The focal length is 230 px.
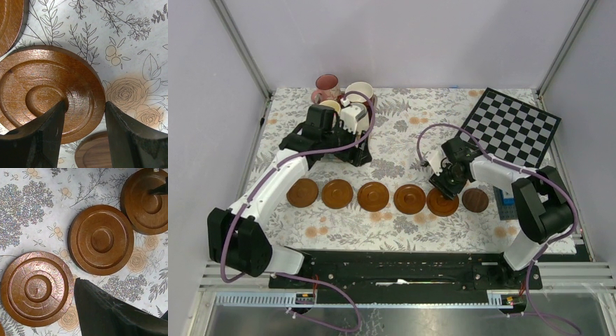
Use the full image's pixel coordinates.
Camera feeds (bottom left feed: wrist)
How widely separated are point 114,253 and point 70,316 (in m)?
0.120

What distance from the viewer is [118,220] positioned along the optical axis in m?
0.375

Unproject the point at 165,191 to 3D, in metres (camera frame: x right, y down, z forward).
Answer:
(0.112, -0.086, 0.356)

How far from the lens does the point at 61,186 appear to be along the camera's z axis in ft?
1.127

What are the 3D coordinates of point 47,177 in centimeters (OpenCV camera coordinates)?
(-5.4, -11.2, 33.4)

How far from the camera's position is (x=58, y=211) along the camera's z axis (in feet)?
1.119

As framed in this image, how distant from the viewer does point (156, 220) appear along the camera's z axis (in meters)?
0.406

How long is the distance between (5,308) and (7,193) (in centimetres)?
16.3

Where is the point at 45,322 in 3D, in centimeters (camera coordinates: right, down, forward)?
(-5.5, 10.3, 32.2)

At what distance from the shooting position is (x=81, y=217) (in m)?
0.348

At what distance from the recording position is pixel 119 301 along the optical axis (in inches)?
4.28

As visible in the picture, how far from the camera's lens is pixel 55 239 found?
0.339 m

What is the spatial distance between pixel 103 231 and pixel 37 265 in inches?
4.65

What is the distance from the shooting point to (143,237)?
407 mm

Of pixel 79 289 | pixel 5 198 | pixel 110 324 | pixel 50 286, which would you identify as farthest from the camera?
pixel 50 286

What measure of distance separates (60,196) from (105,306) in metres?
0.270

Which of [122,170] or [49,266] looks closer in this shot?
[49,266]

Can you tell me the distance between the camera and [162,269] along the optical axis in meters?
0.423

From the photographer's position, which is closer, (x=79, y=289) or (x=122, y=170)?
(x=79, y=289)

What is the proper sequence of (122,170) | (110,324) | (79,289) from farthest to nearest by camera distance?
(122,170), (79,289), (110,324)

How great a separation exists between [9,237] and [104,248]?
0.494ft

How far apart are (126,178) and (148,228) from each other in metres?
0.088

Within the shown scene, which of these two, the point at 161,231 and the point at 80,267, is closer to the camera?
the point at 80,267
